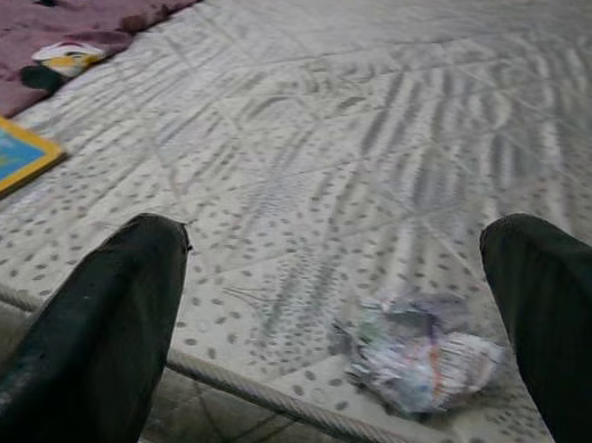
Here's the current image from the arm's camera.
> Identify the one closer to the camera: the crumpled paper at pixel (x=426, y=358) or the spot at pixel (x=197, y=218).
the crumpled paper at pixel (x=426, y=358)
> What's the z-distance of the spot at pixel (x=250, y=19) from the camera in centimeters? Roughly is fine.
85 cm
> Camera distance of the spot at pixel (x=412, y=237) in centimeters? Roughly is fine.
41 cm
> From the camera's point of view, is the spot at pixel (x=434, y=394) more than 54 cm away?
no
